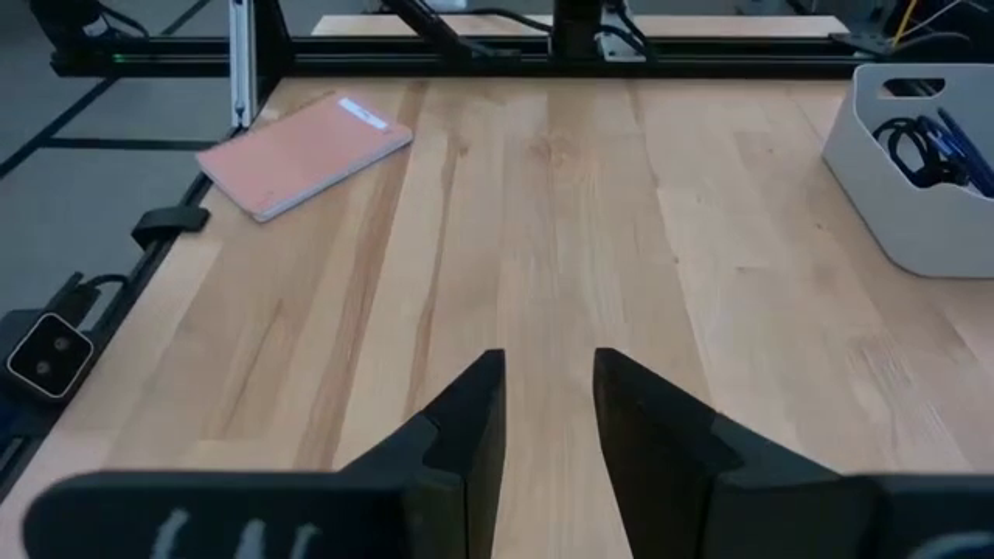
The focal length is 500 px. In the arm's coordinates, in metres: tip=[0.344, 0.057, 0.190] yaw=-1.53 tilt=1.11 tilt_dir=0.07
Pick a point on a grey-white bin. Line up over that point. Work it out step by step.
Grey-white bin: at (929, 224)
Spot straight below the gripper: below the picture
Error right in the picture: about 0.285 m
Error up in the picture: about 0.210 m
Picture right, in the arm's axes = (cos(yaw), sin(yaw)) = (cos(-1.53), sin(-1.53)) = (0.041, -0.999)
Picture up, in the arm's axes = (-sin(yaw), cos(yaw)) = (0.999, 0.041)
Move = error right * picture right + error up * picture up = 0.285 * (0.041, -0.999) + 0.210 * (0.999, 0.041) = (0.221, -0.276) m
Target = tip + move = (0.344, 0.057) + (0.221, -0.276) = (0.565, -0.219) m
Length of the move = sqrt(0.221^2 + (-0.276)^2) = 0.354 m
Lined up to begin with (within 0.02 m)? 0.354 >= 0.02, so no
